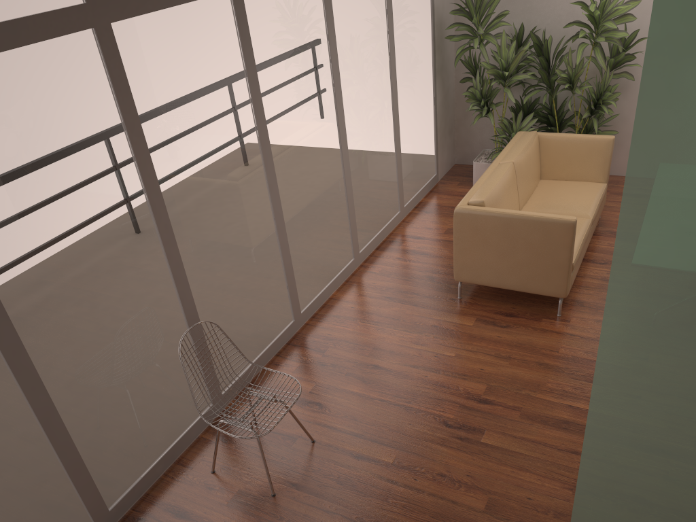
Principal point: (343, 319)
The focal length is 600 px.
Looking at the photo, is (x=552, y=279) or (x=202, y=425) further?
(x=552, y=279)

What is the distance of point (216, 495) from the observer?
3473mm

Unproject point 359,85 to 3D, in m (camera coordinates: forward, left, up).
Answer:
(4.89, -0.13, 1.90)

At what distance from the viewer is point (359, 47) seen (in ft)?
15.6

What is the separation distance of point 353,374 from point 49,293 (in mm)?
2119

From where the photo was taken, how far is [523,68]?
619 centimetres

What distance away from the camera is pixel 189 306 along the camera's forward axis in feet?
11.7

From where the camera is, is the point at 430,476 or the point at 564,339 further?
the point at 564,339

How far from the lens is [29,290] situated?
104 inches

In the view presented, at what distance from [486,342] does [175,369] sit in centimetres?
220

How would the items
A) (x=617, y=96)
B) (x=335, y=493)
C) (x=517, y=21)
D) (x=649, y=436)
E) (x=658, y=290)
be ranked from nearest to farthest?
(x=658, y=290) → (x=649, y=436) → (x=335, y=493) → (x=617, y=96) → (x=517, y=21)

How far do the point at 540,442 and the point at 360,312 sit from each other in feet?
6.10

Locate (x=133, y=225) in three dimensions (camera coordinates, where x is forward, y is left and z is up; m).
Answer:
(3.09, 1.08, 0.48)

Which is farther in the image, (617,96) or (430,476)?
(617,96)

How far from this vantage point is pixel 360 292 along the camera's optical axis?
512cm

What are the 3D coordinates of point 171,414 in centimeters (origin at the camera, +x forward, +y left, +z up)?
(362, 104, -58)

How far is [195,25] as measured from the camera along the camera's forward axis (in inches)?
126

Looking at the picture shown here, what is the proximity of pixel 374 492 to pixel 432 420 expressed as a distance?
66 cm

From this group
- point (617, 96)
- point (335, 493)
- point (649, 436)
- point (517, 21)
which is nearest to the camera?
point (649, 436)

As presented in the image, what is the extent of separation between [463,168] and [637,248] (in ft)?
18.1

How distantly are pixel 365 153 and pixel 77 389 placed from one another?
3220mm

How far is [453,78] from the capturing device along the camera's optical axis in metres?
6.74

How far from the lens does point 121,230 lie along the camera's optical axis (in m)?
3.03
